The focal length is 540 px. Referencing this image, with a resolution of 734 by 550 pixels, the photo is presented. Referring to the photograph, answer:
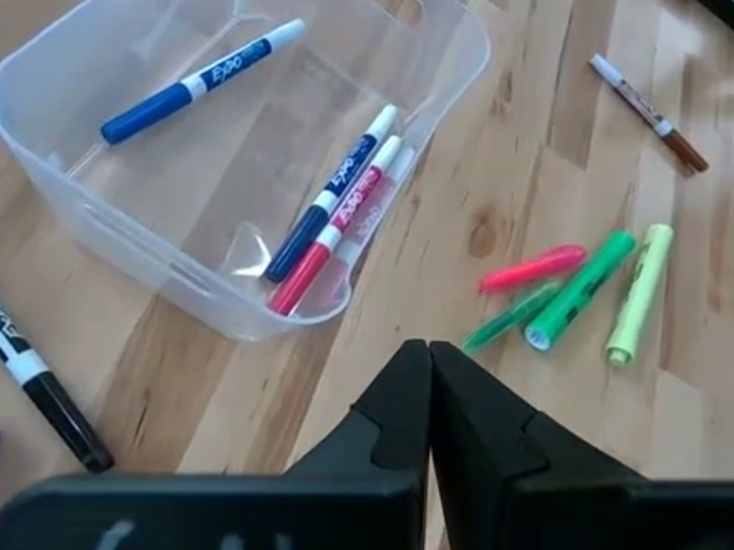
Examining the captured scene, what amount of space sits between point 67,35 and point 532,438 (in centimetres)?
20.9

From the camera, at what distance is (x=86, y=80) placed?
27.1 cm

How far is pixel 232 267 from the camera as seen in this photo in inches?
10.59

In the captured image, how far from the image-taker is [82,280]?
0.241 meters

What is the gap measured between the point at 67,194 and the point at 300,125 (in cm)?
14.9

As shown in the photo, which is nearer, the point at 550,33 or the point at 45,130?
the point at 45,130

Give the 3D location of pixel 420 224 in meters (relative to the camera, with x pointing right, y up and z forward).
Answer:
(0.032, 0.030, 0.322)

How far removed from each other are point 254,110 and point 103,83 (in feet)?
0.247

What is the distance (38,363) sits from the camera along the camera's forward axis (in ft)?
0.710

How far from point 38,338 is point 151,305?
0.046 m

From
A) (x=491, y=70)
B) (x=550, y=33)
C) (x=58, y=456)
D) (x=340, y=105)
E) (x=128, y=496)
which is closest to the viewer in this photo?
(x=128, y=496)

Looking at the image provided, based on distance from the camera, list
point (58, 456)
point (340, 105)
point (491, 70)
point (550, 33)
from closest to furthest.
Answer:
point (58, 456)
point (340, 105)
point (491, 70)
point (550, 33)

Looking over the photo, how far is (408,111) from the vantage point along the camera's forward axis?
1.137 feet

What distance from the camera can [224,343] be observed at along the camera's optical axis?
25.6 cm

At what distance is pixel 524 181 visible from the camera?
1.204 feet

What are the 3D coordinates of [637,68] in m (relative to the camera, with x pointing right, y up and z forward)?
(0.240, 0.184, 0.466)

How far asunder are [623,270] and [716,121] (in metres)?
0.235

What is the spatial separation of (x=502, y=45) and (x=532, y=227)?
151 mm

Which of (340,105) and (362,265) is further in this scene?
(340,105)

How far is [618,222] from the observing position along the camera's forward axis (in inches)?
15.42

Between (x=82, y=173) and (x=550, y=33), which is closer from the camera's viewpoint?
(x=82, y=173)

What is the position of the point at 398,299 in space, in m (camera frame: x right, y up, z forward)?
(0.018, -0.013, 0.300)

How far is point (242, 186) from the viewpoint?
285mm
